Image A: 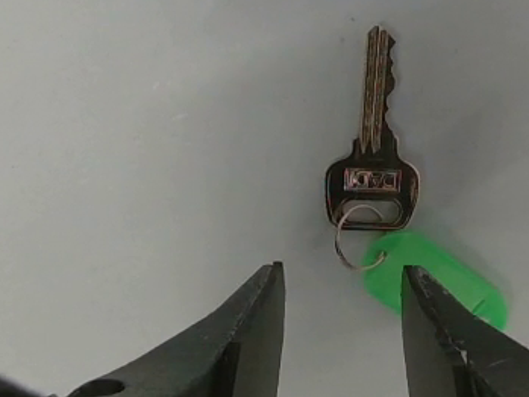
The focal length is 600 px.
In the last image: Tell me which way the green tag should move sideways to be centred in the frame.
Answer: left
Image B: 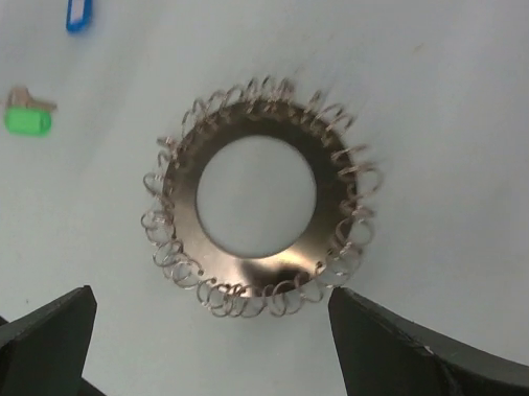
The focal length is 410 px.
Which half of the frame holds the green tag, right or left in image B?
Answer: left
